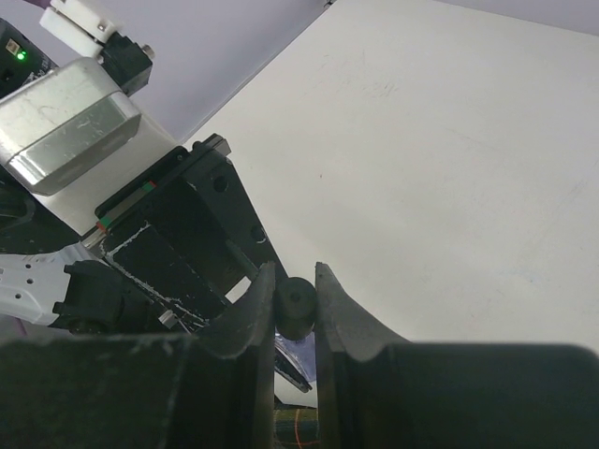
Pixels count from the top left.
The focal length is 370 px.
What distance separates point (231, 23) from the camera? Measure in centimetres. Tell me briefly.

The camera sees point (231, 23) at a depth of 74.0 cm.

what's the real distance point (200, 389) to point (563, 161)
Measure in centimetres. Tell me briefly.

The 3D distance between point (200, 389) and point (563, 161) comes to 57.0 cm.

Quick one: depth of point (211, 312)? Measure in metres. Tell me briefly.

Point (211, 312) appears at a camera distance of 0.176 m.

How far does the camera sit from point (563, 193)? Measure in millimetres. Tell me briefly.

Along the camera's viewing axis, point (563, 193) is 455 mm out.

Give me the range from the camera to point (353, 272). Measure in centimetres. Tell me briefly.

The estimated depth of point (353, 272) from the camera is 49.0 cm.

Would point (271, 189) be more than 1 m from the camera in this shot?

No

